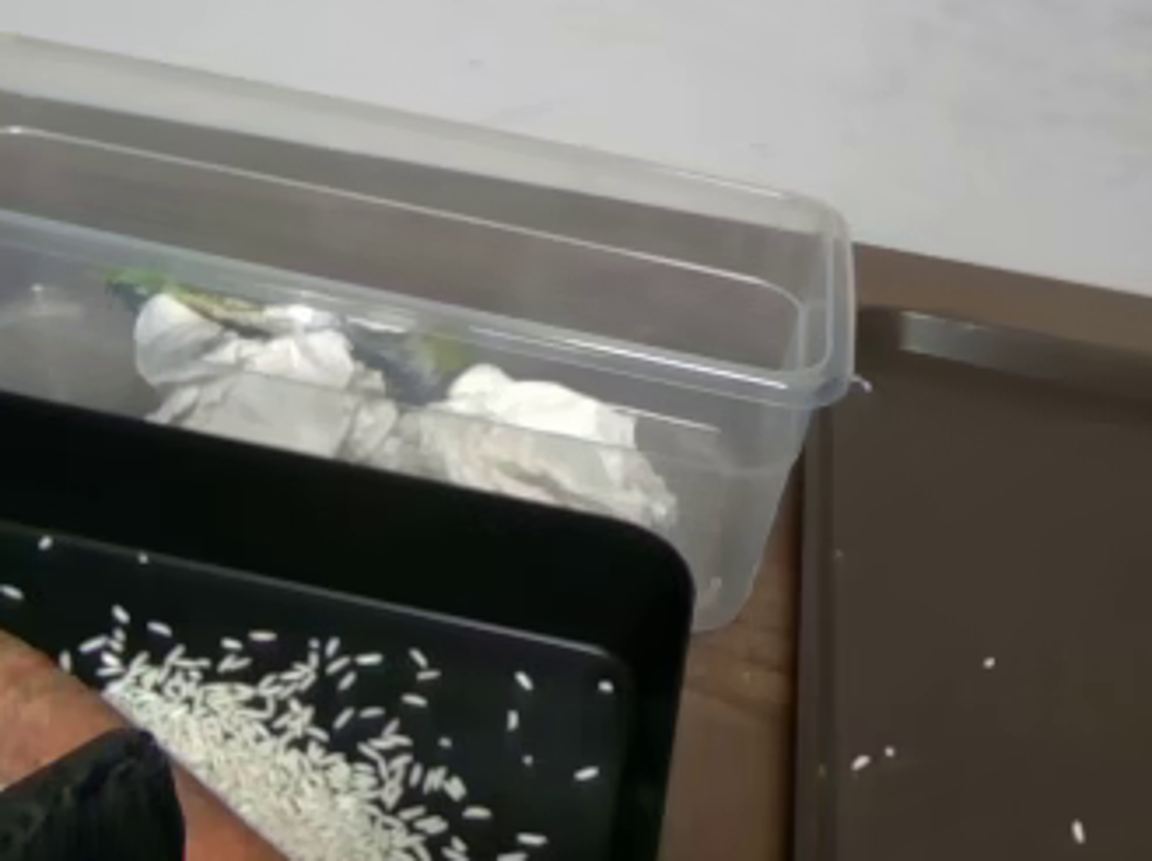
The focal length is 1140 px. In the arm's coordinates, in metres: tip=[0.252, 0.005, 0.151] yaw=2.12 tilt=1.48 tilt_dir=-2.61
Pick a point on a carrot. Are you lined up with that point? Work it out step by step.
Carrot: pixel (1, 708)
Where the gripper would land if it went straight down: below the image
Gap right in the image ≈ -0.125 m
Gap up in the image ≈ 0.113 m
Image right, in the arm's axes = (cos(yaw), sin(yaw)) = (cos(2.12), sin(2.12)) = (-0.522, 0.853)
Image up, in the arm's axes = (-sin(yaw), cos(yaw)) = (-0.853, -0.522)
Move = gap right · image right + gap up · image up = -0.125 · (-0.522, 0.853) + 0.113 · (-0.853, -0.522) = (-0.031, -0.166) m
Target = tip + move = (0.252, 0.005) + (-0.031, -0.166) = (0.221, -0.161) m
Length of the move = √((-0.031)² + (-0.166)²) = 0.169 m
Lined up (within 0.02 m)? 0.169 ≥ 0.02, so no
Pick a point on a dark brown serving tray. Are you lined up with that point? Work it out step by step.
Dark brown serving tray: pixel (1059, 484)
Where the gripper would land if it went straight down: below the image
Gap right in the image ≈ 0.184 m
Gap up in the image ≈ 0.297 m
Image right, in the arm's axes = (cos(yaw), sin(yaw)) = (cos(2.12), sin(2.12)) = (-0.522, 0.853)
Image up, in the arm's axes = (-sin(yaw), cos(yaw)) = (-0.853, -0.522)
Move = gap right · image right + gap up · image up = 0.184 · (-0.522, 0.853) + 0.297 · (-0.853, -0.522) = (-0.349, 0.002) m
Target = tip + move = (0.252, 0.005) + (-0.349, 0.002) = (-0.097, 0.007) m
Length of the move = √((-0.349)² + 0.002²) = 0.349 m
Lined up (within 0.02 m)? 0.349 ≥ 0.02, so no
